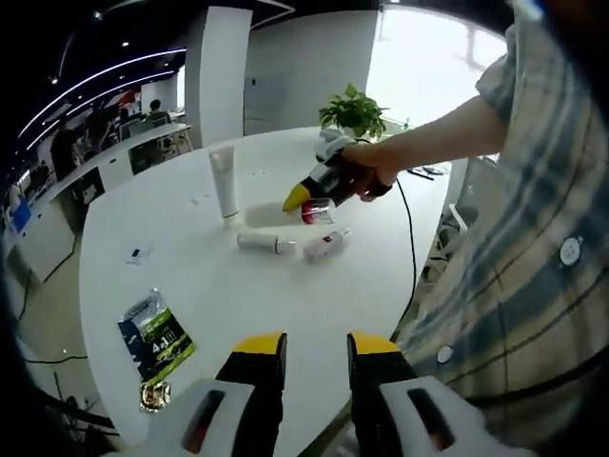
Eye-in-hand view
camera depth of the point at (402, 306) = 32.9 cm.
farther one between the point at (417, 99) and the point at (258, 121) = The point at (258, 121).
range to the point at (239, 128) = 249.8 cm.
